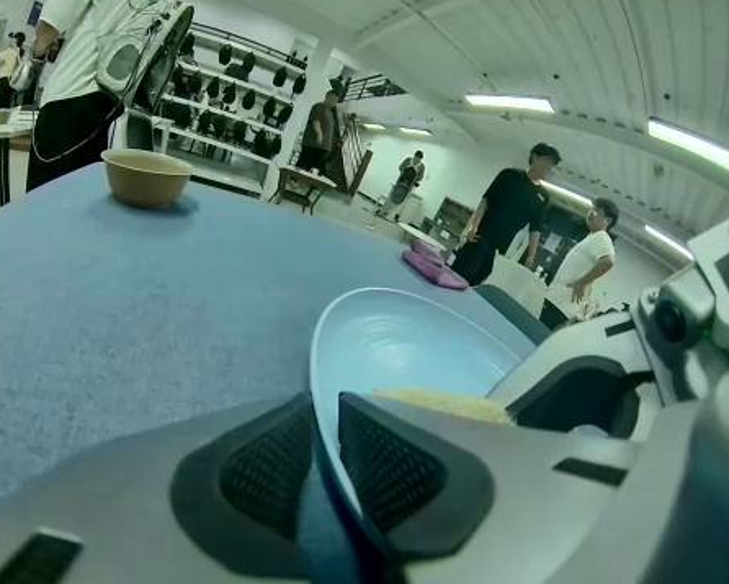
**Give the range difference of the spot at (113, 242) relative to the table at pixel (108, 301).**
Around 35 millimeters, I think.

**distance camera the spot at (486, 154)**
Somewhere near 4007 millimeters.

**What is the depth separation between the spot at (278, 223) and the spot at (386, 58), the farther of the two?**
It's 2386 millimeters farther away.

**How far into the scene is the spot at (180, 385), counting from the camera?**
Depth: 98 millimeters.

**Give me the range from the camera to the spot at (491, 85).**
It's 2482 millimeters away.

**For this image, determine the depth of the spot at (146, 388).**
Maybe 85 millimeters.

**how far between the table at pixel (108, 301) and the spot at (386, 58)**
They're about 4338 millimeters apart.

